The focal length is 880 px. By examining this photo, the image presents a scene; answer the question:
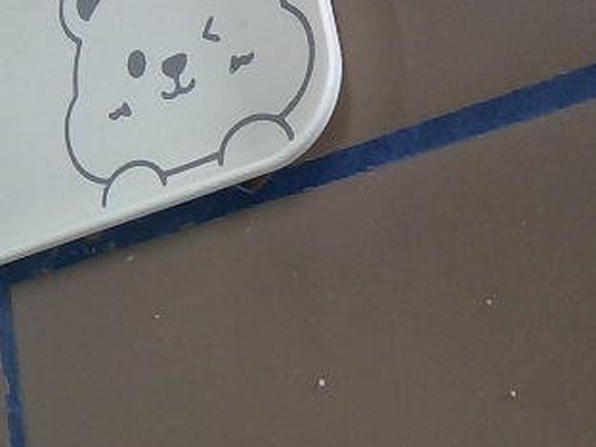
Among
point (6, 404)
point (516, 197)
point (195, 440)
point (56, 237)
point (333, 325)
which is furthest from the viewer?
point (6, 404)

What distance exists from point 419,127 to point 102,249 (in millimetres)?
140

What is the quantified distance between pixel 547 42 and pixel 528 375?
99mm

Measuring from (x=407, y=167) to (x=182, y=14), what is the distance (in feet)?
0.367

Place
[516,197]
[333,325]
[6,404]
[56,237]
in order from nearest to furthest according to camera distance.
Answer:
[516,197]
[333,325]
[56,237]
[6,404]

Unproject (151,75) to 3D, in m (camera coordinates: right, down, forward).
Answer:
(-0.055, -0.056, 0.338)

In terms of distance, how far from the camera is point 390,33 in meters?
0.286

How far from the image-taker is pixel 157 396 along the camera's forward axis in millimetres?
329

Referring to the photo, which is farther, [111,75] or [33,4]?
[33,4]

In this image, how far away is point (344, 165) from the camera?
0.293 meters

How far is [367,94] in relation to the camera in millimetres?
289

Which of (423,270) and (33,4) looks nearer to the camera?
(423,270)

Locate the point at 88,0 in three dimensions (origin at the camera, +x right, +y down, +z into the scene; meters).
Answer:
(-0.083, -0.089, 0.360)

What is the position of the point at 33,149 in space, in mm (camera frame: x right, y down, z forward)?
(-108, -30, 370)

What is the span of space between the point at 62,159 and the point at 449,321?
17.6 centimetres

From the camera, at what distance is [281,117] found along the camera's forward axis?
0.304 metres

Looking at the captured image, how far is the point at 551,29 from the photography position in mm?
258

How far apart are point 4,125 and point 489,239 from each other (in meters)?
0.220

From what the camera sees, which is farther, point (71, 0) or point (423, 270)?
point (71, 0)

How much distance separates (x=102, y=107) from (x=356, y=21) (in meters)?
0.114

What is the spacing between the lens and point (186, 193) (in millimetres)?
314

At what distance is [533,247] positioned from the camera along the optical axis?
0.842 feet

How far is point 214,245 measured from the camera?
32.0 centimetres
